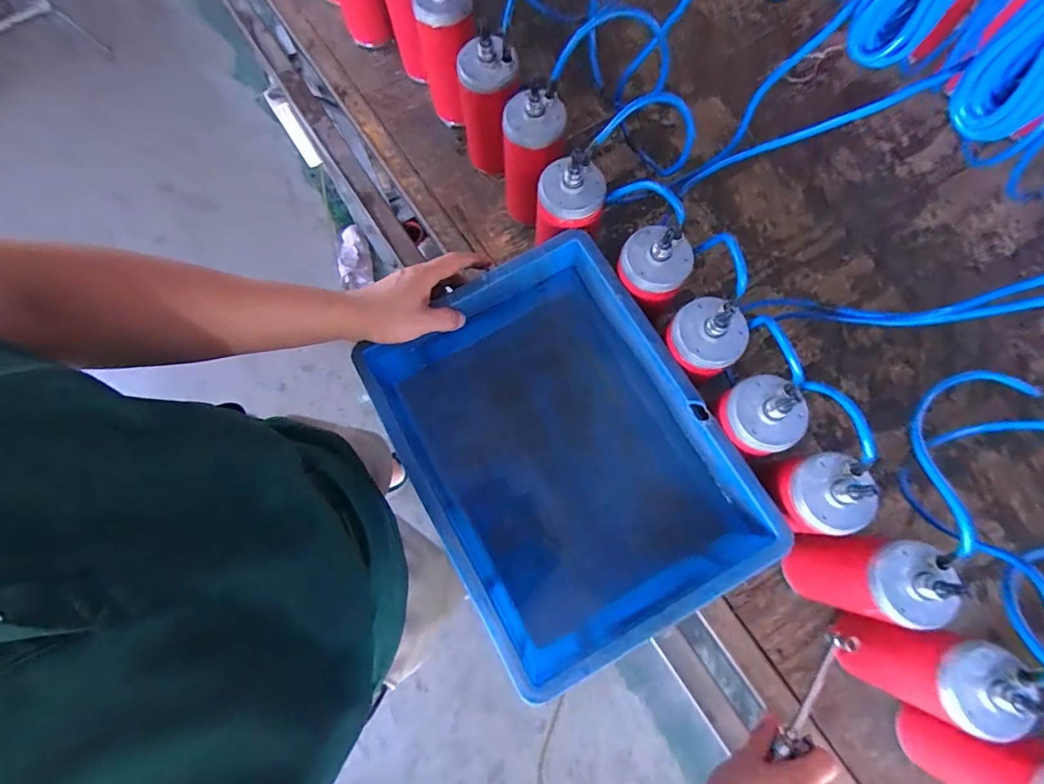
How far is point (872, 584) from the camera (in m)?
0.453
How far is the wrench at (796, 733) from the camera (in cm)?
50.2
